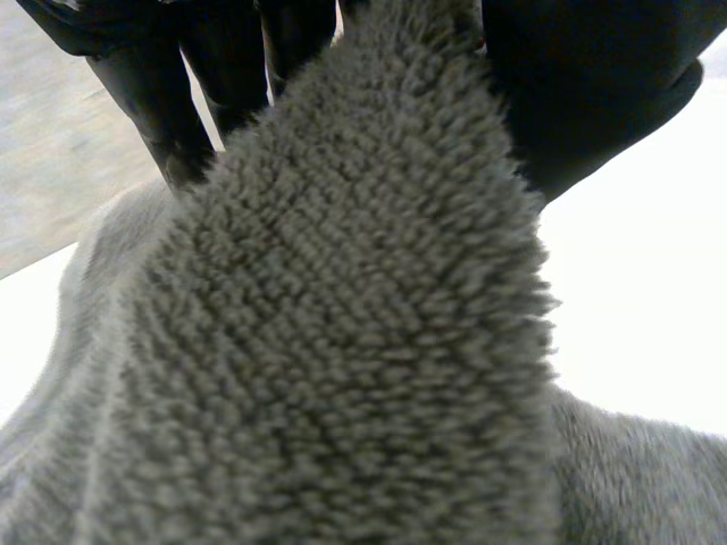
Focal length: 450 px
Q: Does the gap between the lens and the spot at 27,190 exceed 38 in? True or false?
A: False
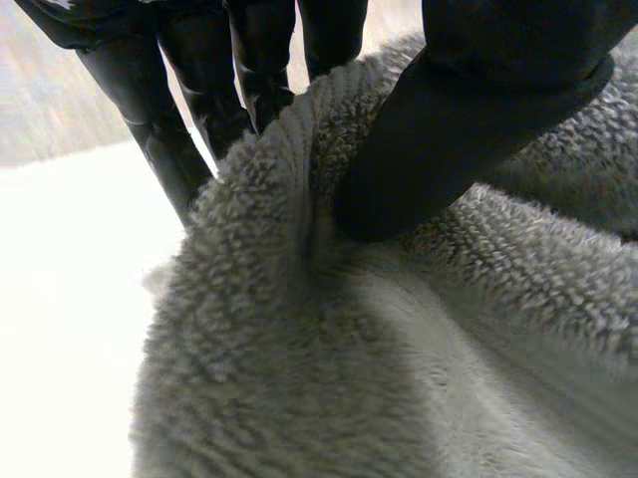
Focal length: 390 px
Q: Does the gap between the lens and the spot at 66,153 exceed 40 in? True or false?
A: False
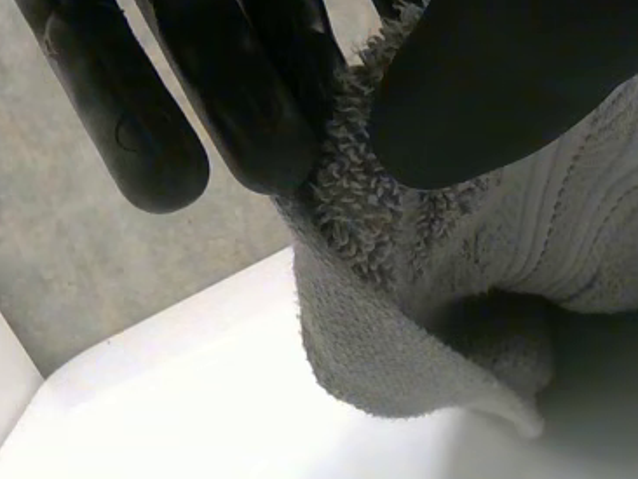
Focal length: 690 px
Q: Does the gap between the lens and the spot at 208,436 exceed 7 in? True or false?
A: True
